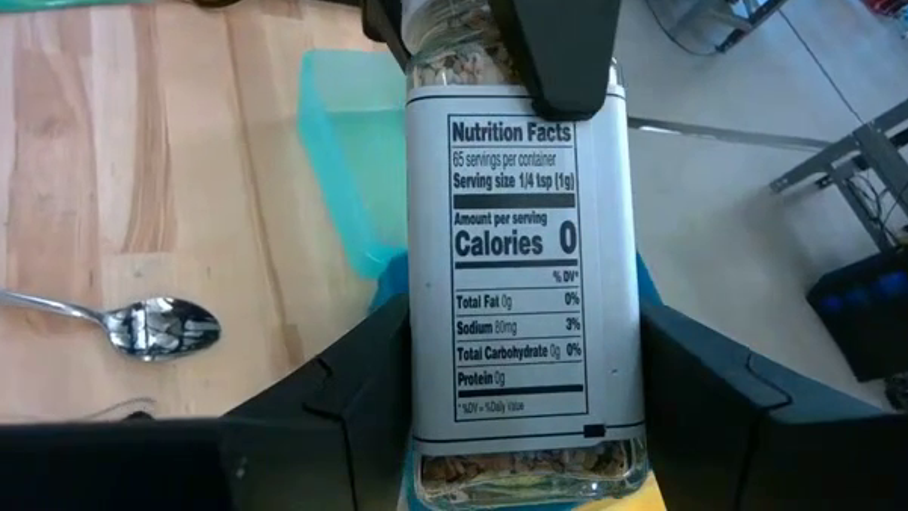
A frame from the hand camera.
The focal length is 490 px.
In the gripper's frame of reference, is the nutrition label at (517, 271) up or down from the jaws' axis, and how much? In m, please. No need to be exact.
up: 0.02
